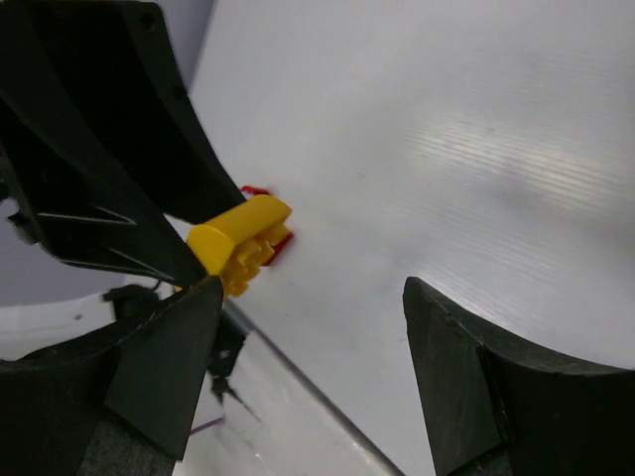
**Sideways adjustment for the yellow lego at (232, 243)? A rough figure will do. Tell me briefly.**
Looks like 3 cm to the left.

**What's the z-distance of the yellow lego at (232, 243) from the camera? A rough figure will do. Tell me briefly.**
It's 14 cm away.

